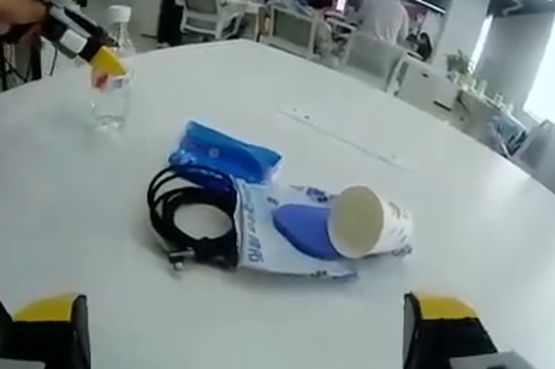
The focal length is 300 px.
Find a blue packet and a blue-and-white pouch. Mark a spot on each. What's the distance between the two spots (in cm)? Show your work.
Blue packet: at (227, 151), depth ≈ 38.8 cm
Blue-and-white pouch: at (285, 235), depth ≈ 29.6 cm
Offset in the image plane ≈ 11.0 cm
Depth offset = 38.8 − 29.6 = 9.2 cm
Straight-line distance = √(offset in the image plane² + depth offset²) = √(11.0² + 9.2²) = 14.3 cm
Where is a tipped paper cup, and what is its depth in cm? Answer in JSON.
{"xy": [367, 219], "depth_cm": 26.6}
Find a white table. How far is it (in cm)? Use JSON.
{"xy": [254, 359], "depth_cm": 19.9}
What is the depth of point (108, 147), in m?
0.387
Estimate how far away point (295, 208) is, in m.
0.328
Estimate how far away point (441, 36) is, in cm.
409.6
